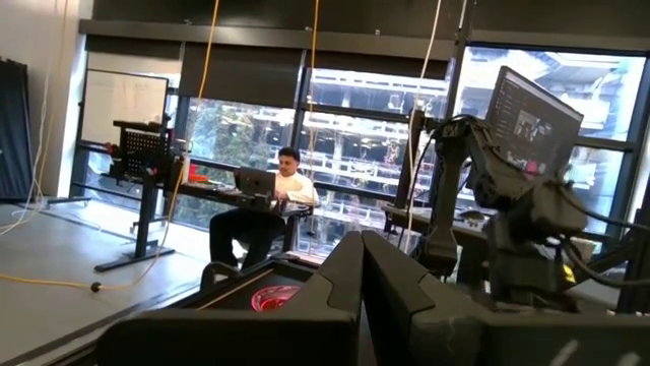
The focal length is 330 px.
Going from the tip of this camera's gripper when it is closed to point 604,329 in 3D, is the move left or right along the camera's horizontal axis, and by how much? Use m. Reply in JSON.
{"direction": "right", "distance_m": 0.019}

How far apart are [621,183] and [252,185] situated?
3000 mm

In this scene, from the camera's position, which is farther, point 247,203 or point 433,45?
point 433,45

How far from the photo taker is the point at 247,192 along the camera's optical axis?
232.2 cm

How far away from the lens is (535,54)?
2765mm

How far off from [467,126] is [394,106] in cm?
248.4

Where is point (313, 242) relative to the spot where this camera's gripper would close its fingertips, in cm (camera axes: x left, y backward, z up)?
(15.6, -316.4, -53.9)

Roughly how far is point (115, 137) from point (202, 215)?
1237 millimetres

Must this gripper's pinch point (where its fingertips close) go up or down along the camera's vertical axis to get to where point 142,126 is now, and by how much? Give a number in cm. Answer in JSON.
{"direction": "up", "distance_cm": 42.9}

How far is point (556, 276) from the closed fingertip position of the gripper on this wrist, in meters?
0.404

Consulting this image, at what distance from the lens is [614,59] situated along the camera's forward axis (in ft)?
8.642

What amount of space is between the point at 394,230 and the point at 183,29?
3299 mm

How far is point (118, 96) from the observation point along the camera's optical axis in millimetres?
3529

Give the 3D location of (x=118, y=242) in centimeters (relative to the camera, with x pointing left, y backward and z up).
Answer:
(192.7, -299.5, -51.6)

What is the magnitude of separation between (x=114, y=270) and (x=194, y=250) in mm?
756

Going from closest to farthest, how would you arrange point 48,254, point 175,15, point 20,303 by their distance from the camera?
point 20,303 → point 48,254 → point 175,15

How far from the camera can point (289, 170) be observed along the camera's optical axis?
104.42 inches

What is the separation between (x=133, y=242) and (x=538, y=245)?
3419 mm

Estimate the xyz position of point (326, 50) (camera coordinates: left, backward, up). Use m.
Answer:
(0.014, -3.079, 1.276)

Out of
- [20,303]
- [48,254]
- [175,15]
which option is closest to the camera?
[20,303]

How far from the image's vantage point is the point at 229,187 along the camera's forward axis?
7.747 feet

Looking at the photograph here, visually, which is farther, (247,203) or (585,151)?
(585,151)

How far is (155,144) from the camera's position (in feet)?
7.316

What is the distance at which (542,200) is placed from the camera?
1.281 feet

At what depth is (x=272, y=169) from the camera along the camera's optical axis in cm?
335.7

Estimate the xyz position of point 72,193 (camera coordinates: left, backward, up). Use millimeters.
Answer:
(2938, -3740, -85)

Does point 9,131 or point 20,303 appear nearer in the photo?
point 20,303
